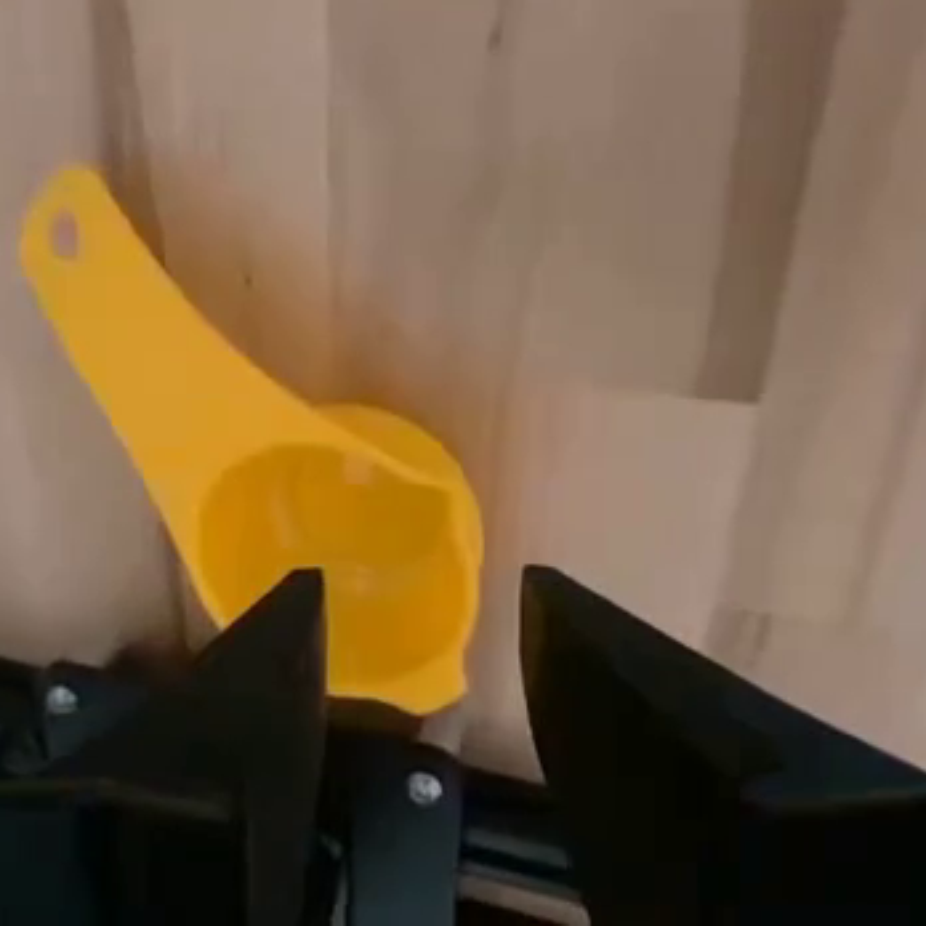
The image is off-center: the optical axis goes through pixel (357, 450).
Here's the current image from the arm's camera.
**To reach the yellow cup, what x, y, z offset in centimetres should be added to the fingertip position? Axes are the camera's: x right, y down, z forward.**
[-2.6, -0.9, 8.9]

